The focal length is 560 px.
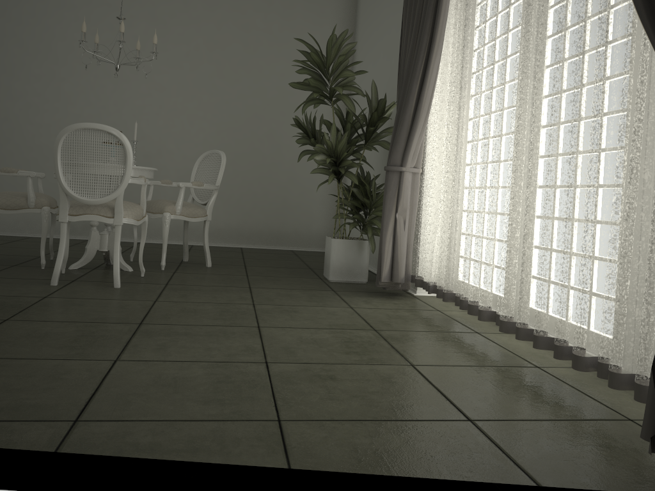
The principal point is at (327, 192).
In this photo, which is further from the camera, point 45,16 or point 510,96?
point 45,16

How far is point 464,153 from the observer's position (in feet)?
11.4

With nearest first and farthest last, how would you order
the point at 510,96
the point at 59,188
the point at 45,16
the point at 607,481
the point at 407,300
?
the point at 607,481 → the point at 510,96 → the point at 59,188 → the point at 407,300 → the point at 45,16

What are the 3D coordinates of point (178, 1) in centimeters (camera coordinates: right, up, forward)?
(-181, 232, 687)

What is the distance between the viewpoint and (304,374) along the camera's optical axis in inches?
85.5

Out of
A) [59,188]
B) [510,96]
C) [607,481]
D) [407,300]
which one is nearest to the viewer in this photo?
[607,481]

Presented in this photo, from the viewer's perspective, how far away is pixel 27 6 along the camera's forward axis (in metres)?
6.58

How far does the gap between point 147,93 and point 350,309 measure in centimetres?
445

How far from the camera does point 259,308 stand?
11.0 feet

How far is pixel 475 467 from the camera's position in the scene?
1.50 m

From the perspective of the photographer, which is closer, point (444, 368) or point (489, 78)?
point (444, 368)

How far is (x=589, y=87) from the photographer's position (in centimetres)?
227

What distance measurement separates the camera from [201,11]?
6920mm

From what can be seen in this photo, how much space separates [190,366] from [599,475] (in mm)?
1430

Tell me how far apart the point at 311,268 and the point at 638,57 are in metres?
3.79

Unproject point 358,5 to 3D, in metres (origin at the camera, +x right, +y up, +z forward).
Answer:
(0.39, 2.36, 7.13)

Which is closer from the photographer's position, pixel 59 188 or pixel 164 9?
pixel 59 188

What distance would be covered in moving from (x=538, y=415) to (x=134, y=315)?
2.03 m

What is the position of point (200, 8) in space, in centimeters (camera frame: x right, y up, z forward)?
(-156, 225, 692)

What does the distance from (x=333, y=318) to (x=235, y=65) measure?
14.9ft

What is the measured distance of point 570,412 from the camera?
1955 millimetres

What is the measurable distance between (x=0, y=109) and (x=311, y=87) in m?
4.14

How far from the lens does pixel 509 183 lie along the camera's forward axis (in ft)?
9.33
